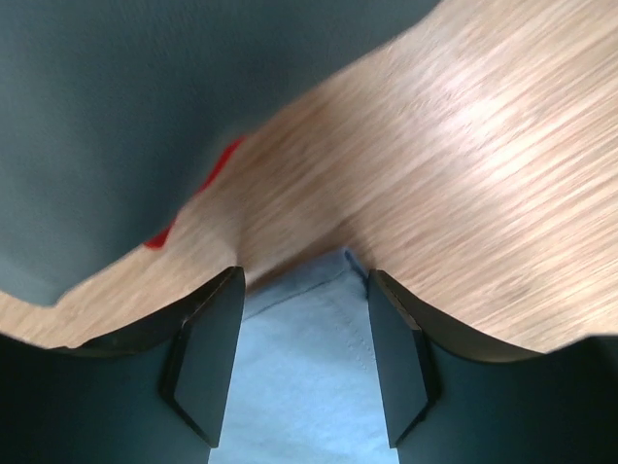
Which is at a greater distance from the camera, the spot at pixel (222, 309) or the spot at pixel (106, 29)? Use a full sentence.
Measured from the camera, the farther of the spot at pixel (222, 309) and the spot at pixel (106, 29) is the spot at pixel (222, 309).

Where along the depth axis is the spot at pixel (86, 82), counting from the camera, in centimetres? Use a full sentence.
As far as I can tell, the spot at pixel (86, 82) is 7.2 cm from the camera.

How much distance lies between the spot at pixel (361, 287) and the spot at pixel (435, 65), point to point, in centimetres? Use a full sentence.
Going straight from the spot at pixel (361, 287) to the spot at pixel (435, 65) covers 8.5 cm.

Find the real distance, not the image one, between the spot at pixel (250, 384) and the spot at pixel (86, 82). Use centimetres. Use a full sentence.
The spot at pixel (250, 384) and the spot at pixel (86, 82) are 15.3 cm apart.

